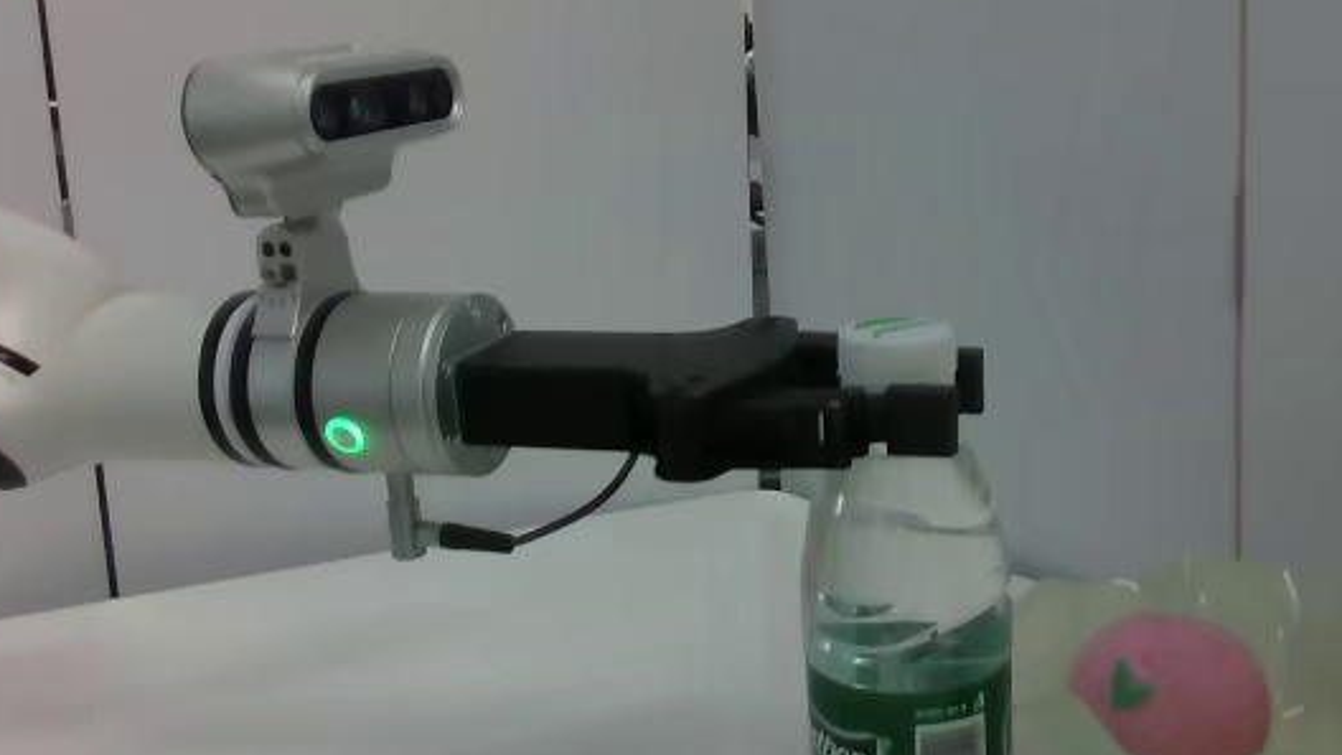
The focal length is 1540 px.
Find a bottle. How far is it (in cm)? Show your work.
Position in the image: (906, 583)
Opposite edges: (810, 693), (1008, 690)
Size in pixels = sqrt((1008 - 810)^2 + (693 - 690)^2) = 198 px
Physical size ≈ 5.7 cm
Depth = focal length * physical size / size in pixels = 1540 * 5.7 / 198 = 44.3 cm
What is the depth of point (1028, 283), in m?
0.791
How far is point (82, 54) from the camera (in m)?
0.815
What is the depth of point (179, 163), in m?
0.845
